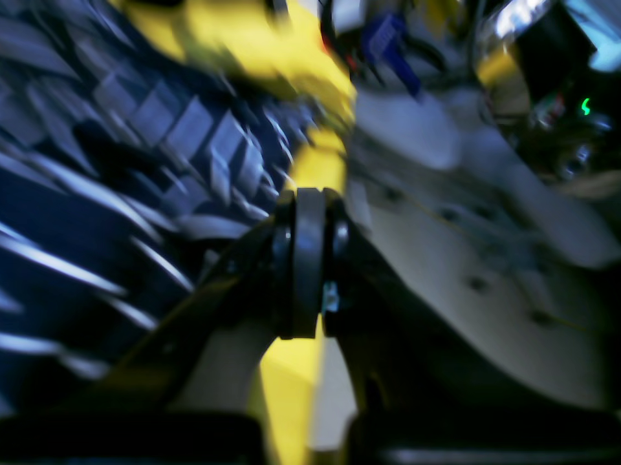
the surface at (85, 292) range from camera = 168 mm
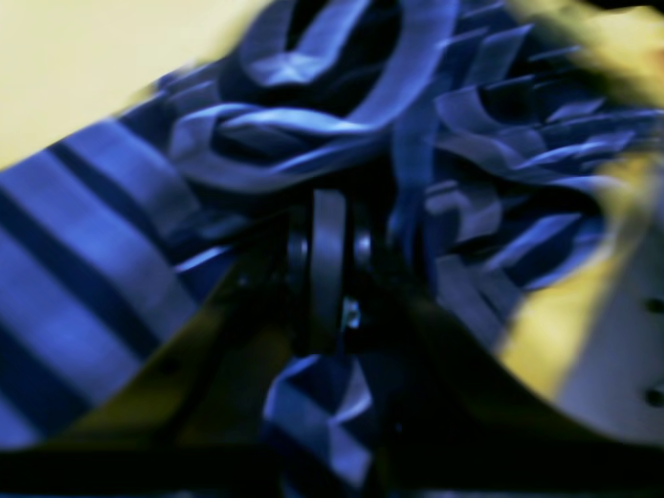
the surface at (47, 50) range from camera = 156 mm
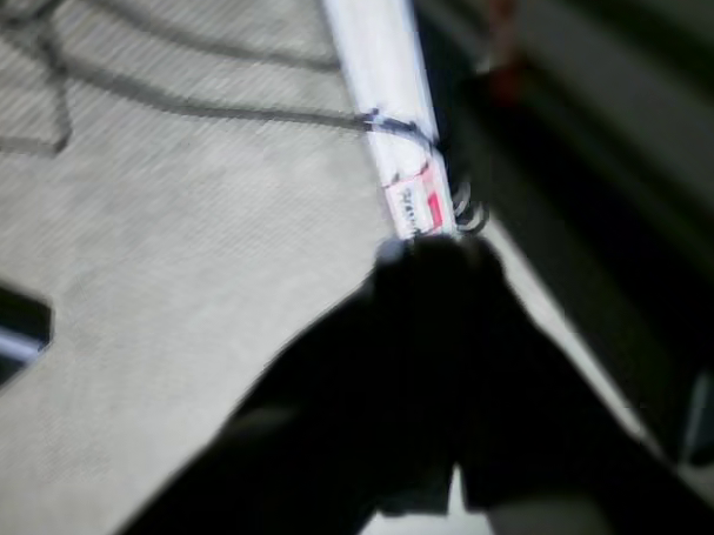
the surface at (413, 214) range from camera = 632 mm
